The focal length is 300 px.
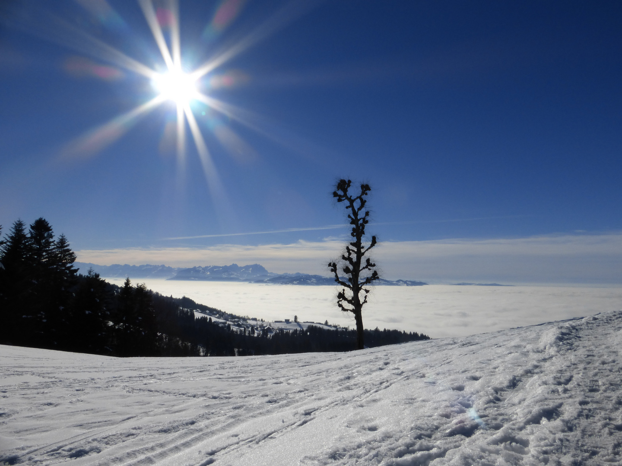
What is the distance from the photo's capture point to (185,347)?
52625 mm

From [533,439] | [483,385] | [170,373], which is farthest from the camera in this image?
[170,373]

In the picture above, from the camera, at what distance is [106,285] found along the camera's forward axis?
31.0 meters

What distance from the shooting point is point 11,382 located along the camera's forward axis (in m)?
5.46

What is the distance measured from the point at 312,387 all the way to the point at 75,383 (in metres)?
4.49

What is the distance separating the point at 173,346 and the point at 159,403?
2009 inches

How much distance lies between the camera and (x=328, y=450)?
290 centimetres

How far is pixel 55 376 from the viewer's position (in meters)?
6.20

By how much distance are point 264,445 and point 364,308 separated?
59.2 feet

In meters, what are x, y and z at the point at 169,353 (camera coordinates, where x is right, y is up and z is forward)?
(-19.46, -16.56, 41.72)

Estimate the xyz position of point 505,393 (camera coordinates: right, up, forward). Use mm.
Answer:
(2600, -2155, 4074)

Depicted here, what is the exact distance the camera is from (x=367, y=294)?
18891 millimetres

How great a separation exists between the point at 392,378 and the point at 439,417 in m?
2.17

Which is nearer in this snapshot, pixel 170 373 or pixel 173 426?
pixel 173 426

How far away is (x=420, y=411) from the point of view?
146 inches

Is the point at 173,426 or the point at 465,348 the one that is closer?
the point at 173,426

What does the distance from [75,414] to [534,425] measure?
18.7 feet

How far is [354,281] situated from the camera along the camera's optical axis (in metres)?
18.6

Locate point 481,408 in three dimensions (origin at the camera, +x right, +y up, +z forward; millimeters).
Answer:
(2038, -2100, 3639)

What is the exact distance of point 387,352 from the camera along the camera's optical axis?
9.07 meters

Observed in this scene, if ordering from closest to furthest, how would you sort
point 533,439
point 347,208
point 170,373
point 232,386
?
point 533,439, point 232,386, point 170,373, point 347,208

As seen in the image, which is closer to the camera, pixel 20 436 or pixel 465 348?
pixel 20 436

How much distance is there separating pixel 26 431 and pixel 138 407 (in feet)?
4.15
